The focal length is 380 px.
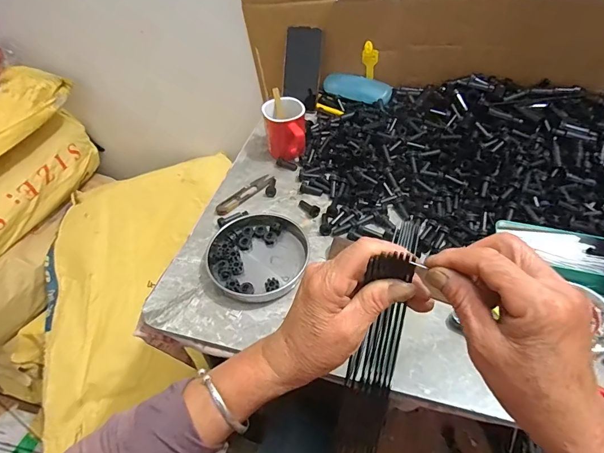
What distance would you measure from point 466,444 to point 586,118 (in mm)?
909

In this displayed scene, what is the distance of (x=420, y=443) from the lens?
1.12m

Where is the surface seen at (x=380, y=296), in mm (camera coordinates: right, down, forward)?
(58, 51, 282)

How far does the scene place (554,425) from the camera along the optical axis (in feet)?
0.69

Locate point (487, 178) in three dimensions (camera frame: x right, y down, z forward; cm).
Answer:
(30.4, -7.9, 60.9)

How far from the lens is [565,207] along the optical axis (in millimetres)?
554

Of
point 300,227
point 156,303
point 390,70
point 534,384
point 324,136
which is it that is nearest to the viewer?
point 534,384

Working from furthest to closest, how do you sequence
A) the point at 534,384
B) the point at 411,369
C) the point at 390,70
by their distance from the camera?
the point at 390,70 → the point at 411,369 → the point at 534,384

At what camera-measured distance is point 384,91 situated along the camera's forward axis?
766 millimetres

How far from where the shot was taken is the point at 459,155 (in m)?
0.64

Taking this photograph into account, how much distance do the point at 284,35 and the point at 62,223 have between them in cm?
78.6

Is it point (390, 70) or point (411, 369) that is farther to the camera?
point (390, 70)

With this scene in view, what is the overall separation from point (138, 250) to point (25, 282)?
0.30 metres

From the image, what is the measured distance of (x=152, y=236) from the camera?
1.01 meters

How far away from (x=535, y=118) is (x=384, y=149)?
0.28 meters

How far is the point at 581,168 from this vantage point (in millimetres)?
600

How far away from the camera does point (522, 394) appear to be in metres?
0.22

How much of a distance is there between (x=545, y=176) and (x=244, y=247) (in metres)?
0.50

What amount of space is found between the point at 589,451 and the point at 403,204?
0.42m

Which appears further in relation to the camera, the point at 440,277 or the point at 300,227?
the point at 300,227

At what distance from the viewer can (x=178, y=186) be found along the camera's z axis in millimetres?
1035

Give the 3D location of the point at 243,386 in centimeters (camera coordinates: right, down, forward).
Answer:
(-4.3, 11.8, 29.0)

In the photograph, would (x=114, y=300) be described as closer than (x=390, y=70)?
No
